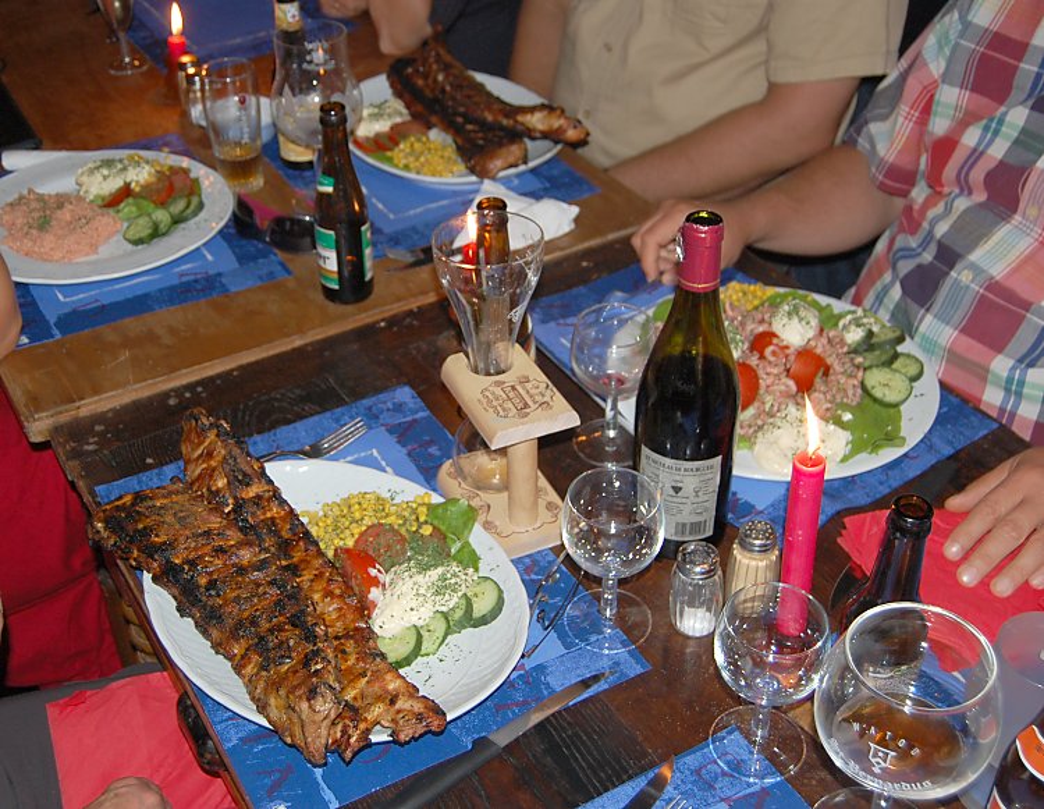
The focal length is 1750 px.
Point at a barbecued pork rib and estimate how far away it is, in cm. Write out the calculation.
Position in the image: (318, 579)
Edge pixels: (192, 412), (409, 738)
Size in the image = sqrt((409 - 192)**2 + (738 - 412)**2) = 392 px
Actual size ~ 28.8 cm
Depth = focal length * actual size / size in the image = 1750 * 28.8 / 392 = 128.6 cm
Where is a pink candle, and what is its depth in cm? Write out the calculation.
Position in the image: (802, 522)
Edge pixels: (791, 631), (808, 400)
Size in the image = sqrt((808 - 791)**2 + (631 - 400)**2) = 232 px
Actual size ~ 16.1 cm
Depth = focal length * actual size / size in the image = 1750 * 16.1 / 232 = 121.4 cm
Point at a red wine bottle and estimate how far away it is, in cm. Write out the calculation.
Position in the image: (691, 397)
Edge pixels: (674, 556), (699, 210)
Size in the image = sqrt((699 - 674)**2 + (556 - 210)**2) = 347 px
Actual size ~ 27.0 cm
Depth = focal length * actual size / size in the image = 1750 * 27.0 / 347 = 136.2 cm
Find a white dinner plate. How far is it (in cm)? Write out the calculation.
Position in the image: (432, 676)
Edge pixels: (145, 592), (526, 620)
Size in the image = sqrt((526 - 145)**2 + (620 - 592)**2) = 382 px
Actual size ~ 28.1 cm
Depth = focal length * actual size / size in the image = 1750 * 28.1 / 382 = 128.7 cm
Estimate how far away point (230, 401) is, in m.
1.543
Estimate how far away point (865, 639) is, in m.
1.144
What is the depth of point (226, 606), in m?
1.269
